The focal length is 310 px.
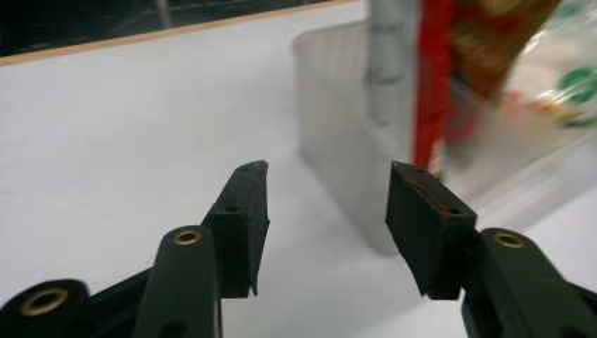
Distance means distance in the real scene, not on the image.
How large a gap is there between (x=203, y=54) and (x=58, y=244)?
242 mm

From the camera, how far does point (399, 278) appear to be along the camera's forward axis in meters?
0.197

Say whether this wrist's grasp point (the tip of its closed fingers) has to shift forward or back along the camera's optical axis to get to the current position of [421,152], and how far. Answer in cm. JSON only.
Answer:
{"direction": "forward", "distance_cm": 4.4}

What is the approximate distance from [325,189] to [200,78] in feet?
0.610

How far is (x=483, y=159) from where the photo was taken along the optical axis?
0.232 meters

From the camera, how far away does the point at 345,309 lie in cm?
18.3

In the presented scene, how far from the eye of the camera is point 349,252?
0.677 feet

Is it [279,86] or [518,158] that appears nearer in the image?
[518,158]

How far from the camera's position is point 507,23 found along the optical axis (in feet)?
0.617

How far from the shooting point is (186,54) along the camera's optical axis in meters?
0.348

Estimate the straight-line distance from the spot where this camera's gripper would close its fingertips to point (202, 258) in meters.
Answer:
0.060

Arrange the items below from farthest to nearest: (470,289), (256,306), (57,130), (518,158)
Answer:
(57,130), (518,158), (256,306), (470,289)

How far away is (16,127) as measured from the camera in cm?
25.7

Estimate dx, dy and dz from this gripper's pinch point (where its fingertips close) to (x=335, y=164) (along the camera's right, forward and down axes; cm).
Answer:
(1.6, 9.9, -1.1)

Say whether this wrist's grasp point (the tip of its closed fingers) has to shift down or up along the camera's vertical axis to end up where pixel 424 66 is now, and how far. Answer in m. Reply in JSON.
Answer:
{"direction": "up", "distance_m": 0.056}

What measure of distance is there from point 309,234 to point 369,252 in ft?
0.141

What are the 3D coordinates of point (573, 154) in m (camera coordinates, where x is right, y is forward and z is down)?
(0.258, 0.285, -0.014)

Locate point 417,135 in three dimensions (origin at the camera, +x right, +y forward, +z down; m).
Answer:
(0.060, 0.155, -0.017)

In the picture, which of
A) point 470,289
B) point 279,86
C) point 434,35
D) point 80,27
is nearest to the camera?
point 470,289

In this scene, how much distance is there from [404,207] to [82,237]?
208 mm

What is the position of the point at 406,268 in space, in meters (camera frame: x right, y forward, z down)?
(0.071, 0.202, 0.065)

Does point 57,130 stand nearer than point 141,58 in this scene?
Yes

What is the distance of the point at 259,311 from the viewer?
17.9 cm

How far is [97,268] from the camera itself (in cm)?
18.7

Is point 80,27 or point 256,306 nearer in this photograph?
point 256,306

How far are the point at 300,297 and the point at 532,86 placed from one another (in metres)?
0.230

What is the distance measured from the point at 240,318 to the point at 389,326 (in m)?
0.087
